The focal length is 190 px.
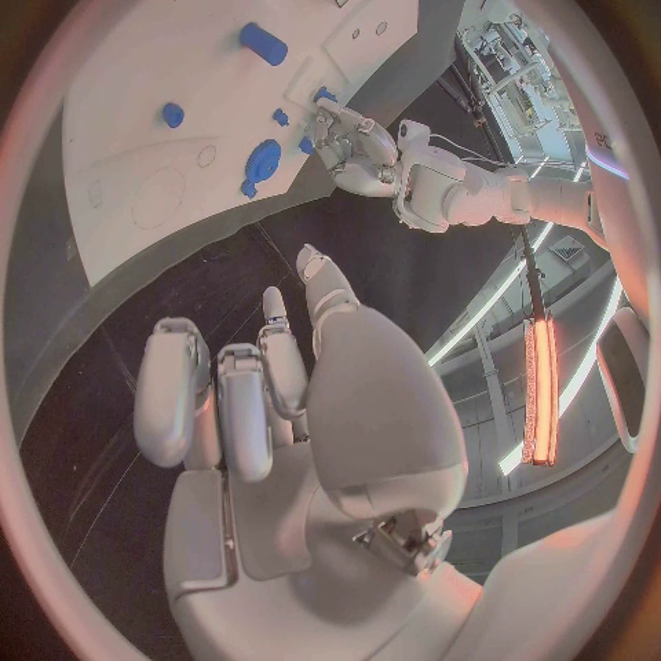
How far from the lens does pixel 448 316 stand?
3.879ft

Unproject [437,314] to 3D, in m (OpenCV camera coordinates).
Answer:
(0.805, -0.089, 1.181)

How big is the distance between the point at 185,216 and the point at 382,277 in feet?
3.459

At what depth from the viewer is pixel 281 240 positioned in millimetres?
912

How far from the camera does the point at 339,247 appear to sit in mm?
1001

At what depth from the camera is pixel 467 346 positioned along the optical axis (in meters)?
2.333

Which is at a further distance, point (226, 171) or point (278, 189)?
point (278, 189)

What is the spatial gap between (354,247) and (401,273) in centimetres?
32.5

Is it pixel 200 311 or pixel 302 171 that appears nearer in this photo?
pixel 302 171

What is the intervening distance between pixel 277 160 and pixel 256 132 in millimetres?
60

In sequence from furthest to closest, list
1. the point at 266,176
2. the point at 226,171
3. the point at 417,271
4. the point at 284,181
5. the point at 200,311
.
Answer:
the point at 417,271, the point at 200,311, the point at 284,181, the point at 266,176, the point at 226,171

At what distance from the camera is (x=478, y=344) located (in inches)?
85.26

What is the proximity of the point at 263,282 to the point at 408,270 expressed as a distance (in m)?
0.843

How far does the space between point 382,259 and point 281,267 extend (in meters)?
0.576

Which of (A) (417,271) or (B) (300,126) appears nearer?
(B) (300,126)

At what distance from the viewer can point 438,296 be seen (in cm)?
112.1

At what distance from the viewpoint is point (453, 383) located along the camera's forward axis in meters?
2.364

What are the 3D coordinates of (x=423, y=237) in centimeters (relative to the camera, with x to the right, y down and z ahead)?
(58.5, -43.9, 95.5)

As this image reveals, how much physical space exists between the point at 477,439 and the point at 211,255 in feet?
10.811

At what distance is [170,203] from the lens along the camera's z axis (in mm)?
145

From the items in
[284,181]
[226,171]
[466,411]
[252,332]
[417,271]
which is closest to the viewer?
[226,171]

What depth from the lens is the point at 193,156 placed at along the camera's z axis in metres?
0.128

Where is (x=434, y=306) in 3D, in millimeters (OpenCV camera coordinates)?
(765, -133, 1155)
